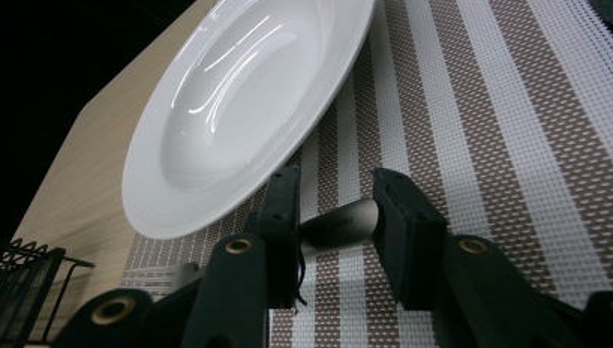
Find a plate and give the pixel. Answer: [239, 105]
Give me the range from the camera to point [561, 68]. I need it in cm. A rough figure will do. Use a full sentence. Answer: The scene depth at point [561, 68] is 11 cm.
